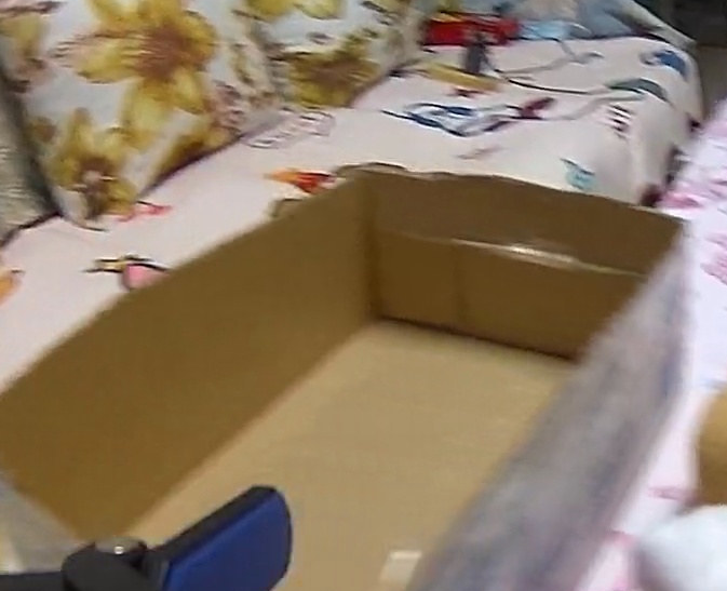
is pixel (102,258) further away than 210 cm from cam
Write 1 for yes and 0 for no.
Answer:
0
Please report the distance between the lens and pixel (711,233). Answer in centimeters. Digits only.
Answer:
57.2
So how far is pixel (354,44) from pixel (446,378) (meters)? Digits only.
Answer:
1.127
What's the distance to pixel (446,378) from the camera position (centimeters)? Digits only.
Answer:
43.5
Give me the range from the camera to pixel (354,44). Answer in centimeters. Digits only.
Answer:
144.2
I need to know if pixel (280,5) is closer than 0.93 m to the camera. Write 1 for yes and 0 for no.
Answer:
0
